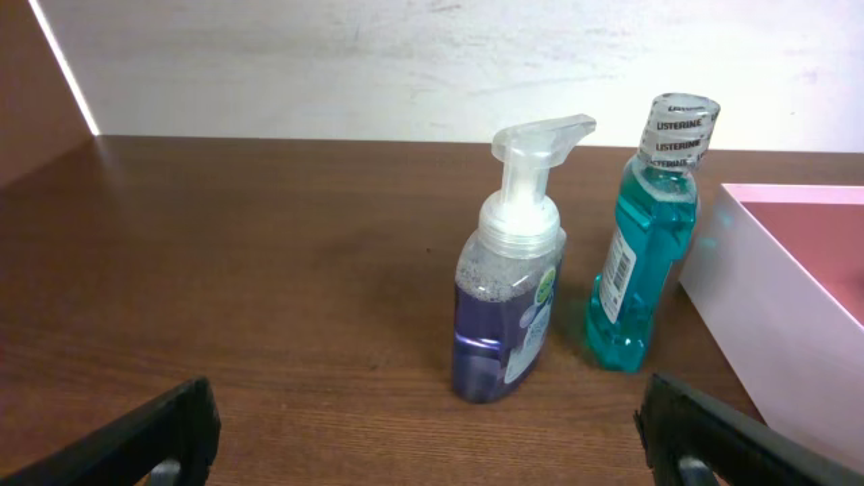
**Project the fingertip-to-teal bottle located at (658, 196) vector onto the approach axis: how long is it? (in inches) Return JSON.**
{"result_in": 5.9}

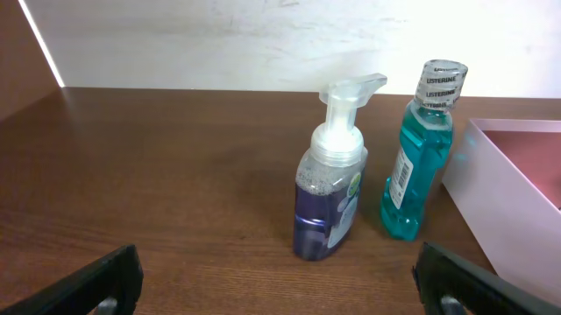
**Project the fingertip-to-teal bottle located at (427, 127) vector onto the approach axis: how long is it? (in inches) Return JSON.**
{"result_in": 5.9}

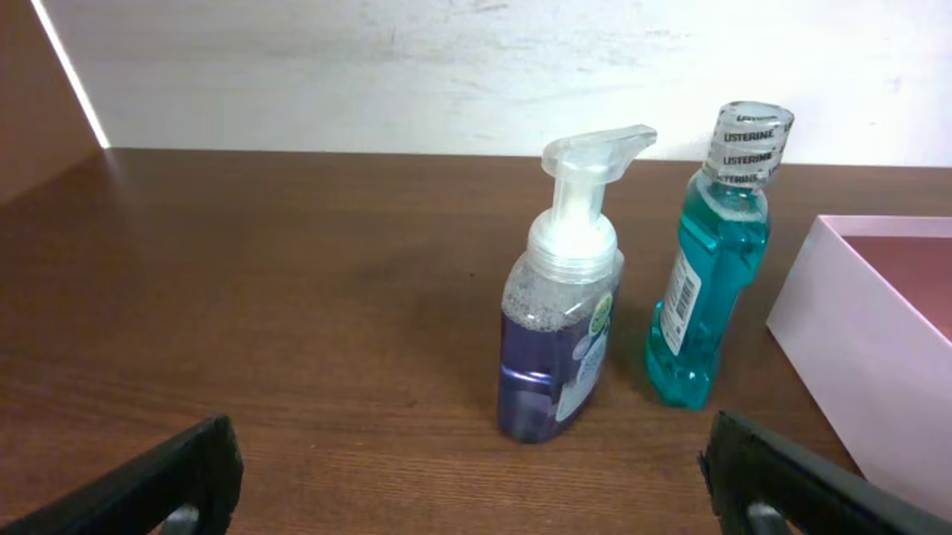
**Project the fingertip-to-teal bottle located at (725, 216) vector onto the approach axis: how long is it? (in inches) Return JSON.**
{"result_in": 5.8}

